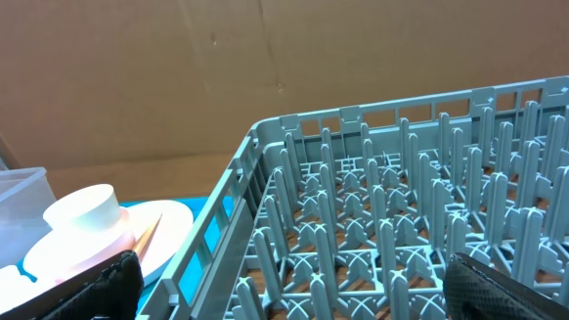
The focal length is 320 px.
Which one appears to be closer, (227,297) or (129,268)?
(129,268)

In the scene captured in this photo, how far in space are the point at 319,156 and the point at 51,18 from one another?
603 mm

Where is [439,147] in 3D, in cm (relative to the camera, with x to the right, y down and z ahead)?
(22.2, -1.8, 44.8)

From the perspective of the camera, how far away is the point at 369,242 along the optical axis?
0.352 m

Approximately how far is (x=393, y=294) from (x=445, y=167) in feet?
0.923

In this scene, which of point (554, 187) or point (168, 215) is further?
point (168, 215)

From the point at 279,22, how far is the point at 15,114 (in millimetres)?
701

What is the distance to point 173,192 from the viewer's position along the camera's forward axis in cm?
57.8

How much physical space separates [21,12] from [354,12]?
662mm

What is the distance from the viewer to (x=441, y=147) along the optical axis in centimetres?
44.5

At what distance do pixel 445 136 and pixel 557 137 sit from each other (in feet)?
0.408

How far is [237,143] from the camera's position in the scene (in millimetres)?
682

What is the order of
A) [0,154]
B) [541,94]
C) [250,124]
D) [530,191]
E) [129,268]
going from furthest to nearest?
1. [0,154]
2. [250,124]
3. [541,94]
4. [530,191]
5. [129,268]

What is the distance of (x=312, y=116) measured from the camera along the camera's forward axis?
0.490m

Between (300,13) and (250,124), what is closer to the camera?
(300,13)

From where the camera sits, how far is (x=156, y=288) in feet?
0.748

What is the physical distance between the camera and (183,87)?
64.3cm

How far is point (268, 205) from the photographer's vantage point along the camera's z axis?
326 millimetres

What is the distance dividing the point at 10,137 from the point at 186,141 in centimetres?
50.3

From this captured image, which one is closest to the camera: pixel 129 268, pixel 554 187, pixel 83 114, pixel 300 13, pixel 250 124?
pixel 129 268

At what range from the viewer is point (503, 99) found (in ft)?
1.452

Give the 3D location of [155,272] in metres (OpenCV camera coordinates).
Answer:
(-0.146, 0.128, 0.365)

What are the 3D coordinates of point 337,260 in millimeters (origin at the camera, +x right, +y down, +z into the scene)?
(57, 107, 338)
